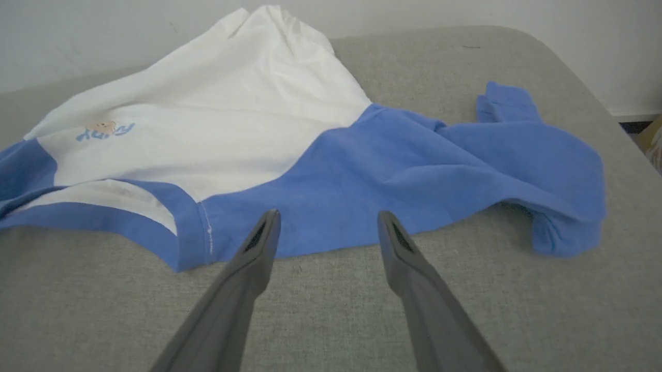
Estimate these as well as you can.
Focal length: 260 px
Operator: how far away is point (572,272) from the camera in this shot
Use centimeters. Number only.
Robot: 14.8
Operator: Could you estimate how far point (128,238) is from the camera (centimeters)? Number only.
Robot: 18.4
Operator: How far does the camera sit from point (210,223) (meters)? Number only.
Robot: 0.166
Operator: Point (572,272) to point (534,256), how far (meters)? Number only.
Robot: 0.022
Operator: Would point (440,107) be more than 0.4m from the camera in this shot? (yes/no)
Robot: No
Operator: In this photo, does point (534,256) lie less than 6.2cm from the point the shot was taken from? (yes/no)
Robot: No
